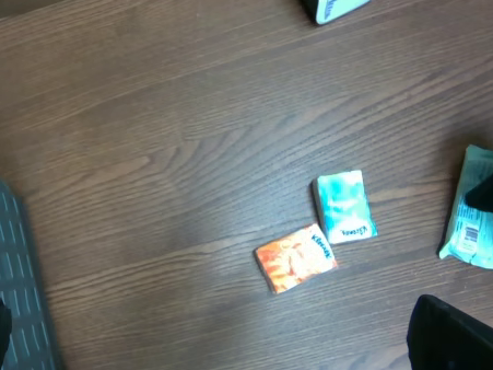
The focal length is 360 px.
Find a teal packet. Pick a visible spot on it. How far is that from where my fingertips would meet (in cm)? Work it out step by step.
Where the fingertips would meet: pixel (194, 317), depth ≈ 9.5 cm
Teal packet: pixel (339, 188), depth ≈ 38.4 cm
Ahead = object depth - fingertip depth = 38.4 - 9.5 = 28.9 cm
Right of the fingertips ≈ 15.4 cm
Down from the fingertips ≈ -3.7 cm
Distance = √(ahead² + right² + down²) = √(28.9² + 15.4² + (-3.7)²) = 33.0 cm
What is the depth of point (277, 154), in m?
0.427
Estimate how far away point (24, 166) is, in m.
0.457
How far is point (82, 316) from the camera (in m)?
0.418
